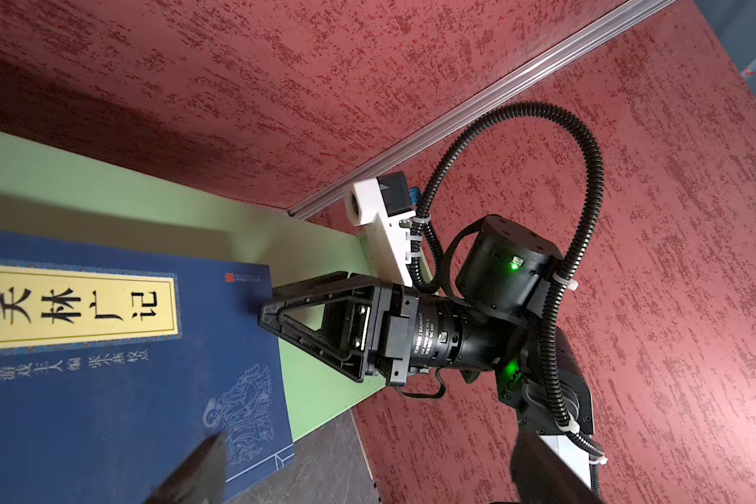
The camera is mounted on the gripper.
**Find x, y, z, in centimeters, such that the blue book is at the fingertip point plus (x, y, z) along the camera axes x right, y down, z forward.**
(-13.0, -0.3, 5.5)

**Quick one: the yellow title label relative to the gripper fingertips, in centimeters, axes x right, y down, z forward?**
(-14.4, -2.7, 4.8)

